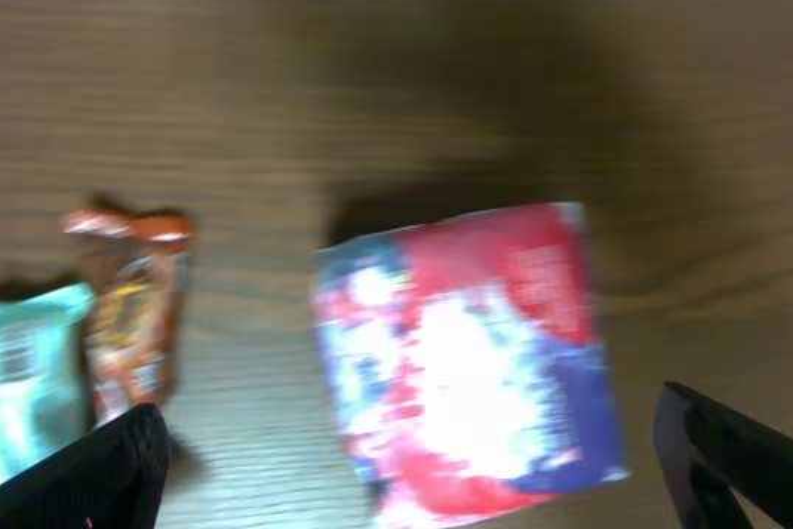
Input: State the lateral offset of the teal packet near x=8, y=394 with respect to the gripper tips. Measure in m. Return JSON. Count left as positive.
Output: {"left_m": 0.157}
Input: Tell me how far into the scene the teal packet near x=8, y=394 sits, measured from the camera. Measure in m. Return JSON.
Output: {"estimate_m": 0.192}
